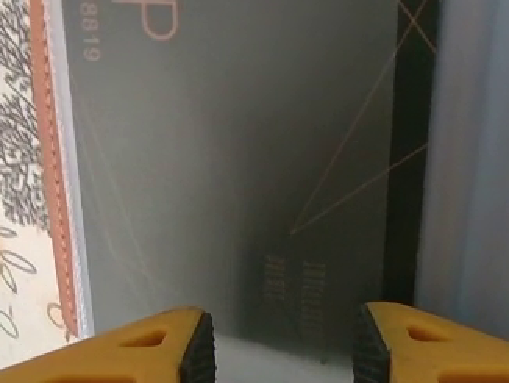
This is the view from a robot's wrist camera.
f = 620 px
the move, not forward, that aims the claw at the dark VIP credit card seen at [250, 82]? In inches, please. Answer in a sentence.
Getting the TCP in line with the dark VIP credit card seen at [250, 82] takes 0.2 in to the left and 1.4 in up.
